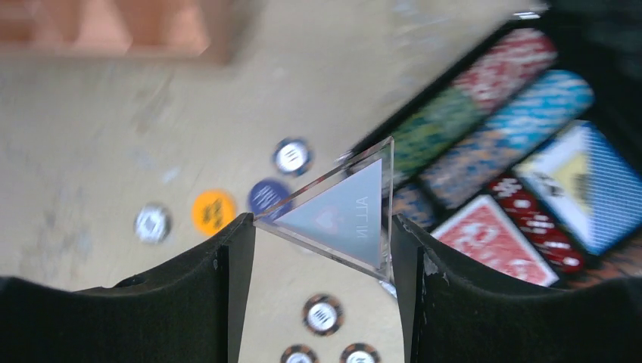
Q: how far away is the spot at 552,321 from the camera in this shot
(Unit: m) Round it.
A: 0.05
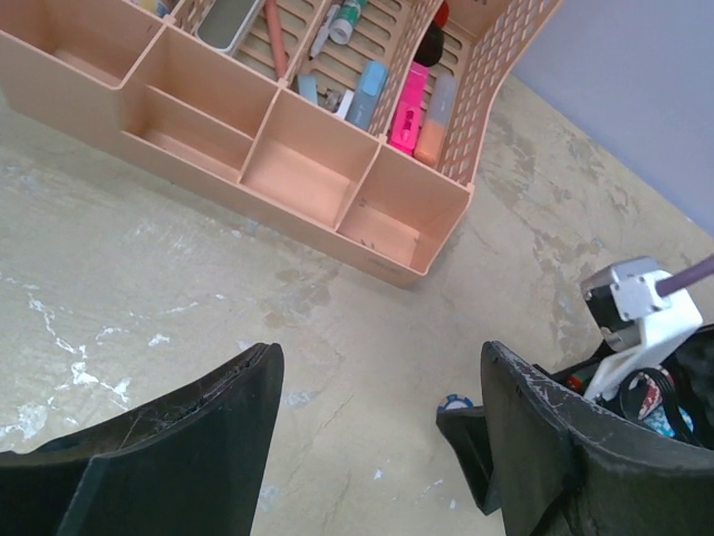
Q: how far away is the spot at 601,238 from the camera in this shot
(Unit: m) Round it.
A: 0.54
